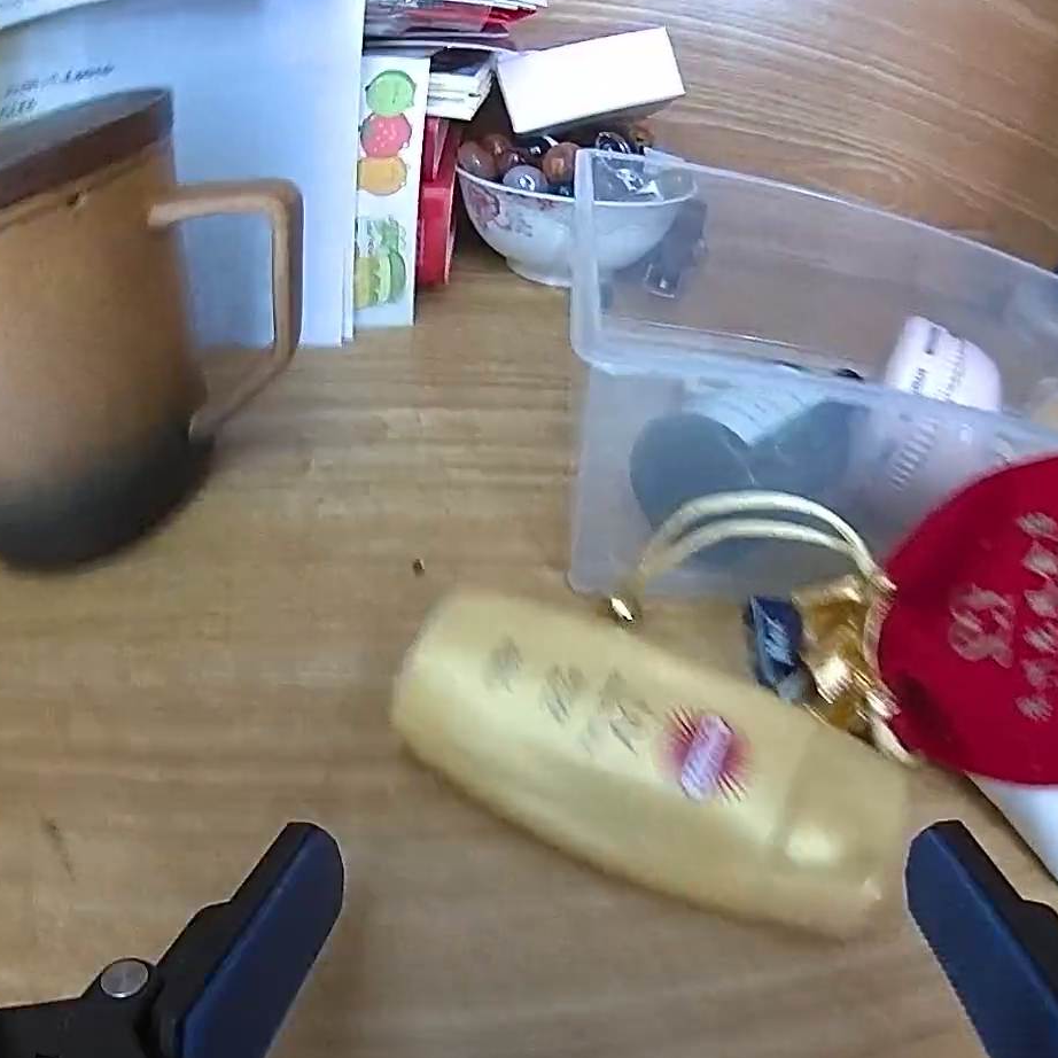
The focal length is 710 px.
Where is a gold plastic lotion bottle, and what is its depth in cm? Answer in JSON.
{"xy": [655, 768], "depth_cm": 12.6}
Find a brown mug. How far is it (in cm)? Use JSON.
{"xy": [62, 451], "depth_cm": 12.7}
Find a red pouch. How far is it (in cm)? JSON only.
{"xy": [1018, 632], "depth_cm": 13.0}
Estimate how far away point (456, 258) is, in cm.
29.3
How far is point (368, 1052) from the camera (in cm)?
10.7
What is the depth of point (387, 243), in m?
0.221
